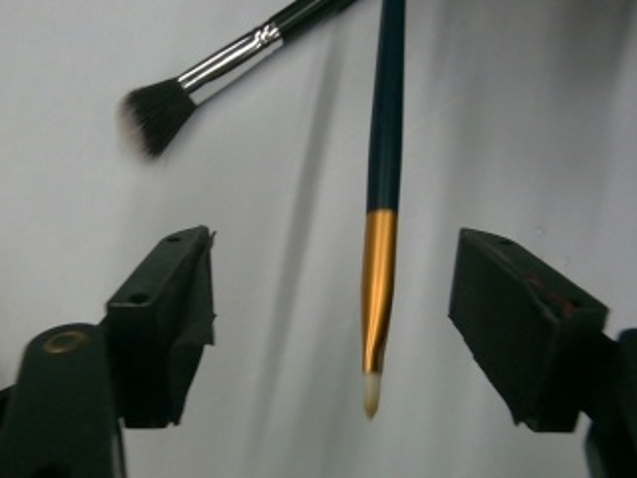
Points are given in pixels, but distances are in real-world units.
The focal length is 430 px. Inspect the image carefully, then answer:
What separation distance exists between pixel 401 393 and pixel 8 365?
0.172 m

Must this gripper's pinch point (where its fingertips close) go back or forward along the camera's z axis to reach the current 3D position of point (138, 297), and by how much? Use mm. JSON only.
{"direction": "back", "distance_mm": 42}

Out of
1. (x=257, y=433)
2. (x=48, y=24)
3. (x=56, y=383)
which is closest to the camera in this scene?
(x=56, y=383)

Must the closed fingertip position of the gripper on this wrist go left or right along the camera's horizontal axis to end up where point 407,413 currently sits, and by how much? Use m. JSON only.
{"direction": "right", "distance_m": 0.032}

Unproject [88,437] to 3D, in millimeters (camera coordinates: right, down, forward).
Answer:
(-28, 24, 51)

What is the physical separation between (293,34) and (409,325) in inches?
5.14

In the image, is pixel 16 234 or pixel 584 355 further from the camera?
pixel 16 234

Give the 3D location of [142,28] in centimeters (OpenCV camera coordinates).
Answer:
(-8.2, -9.8, 19.5)

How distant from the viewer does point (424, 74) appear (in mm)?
185

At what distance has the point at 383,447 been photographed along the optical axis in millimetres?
172

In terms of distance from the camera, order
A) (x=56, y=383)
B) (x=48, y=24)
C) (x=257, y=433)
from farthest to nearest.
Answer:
(x=48, y=24)
(x=257, y=433)
(x=56, y=383)

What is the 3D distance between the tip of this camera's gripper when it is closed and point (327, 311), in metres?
0.068

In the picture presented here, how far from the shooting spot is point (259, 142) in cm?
18.7

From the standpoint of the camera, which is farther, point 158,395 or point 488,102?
point 488,102

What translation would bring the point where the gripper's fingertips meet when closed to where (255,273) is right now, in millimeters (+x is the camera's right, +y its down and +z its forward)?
(-29, 7, 68)

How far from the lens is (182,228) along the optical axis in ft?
0.607

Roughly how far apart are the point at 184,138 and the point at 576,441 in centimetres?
20.0

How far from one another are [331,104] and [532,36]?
8.7 cm

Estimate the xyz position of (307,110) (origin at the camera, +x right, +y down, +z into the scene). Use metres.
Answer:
(-0.005, -0.056, 0.187)

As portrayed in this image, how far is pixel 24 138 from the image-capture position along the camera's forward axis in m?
0.194

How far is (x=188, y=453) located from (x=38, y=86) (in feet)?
0.593

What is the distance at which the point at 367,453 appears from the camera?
0.172 meters

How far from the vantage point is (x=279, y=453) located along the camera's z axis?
0.174 m

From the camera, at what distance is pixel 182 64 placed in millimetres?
192

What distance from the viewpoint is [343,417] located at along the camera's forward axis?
0.571 ft

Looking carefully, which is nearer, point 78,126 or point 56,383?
point 56,383

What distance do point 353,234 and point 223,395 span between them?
0.282 ft
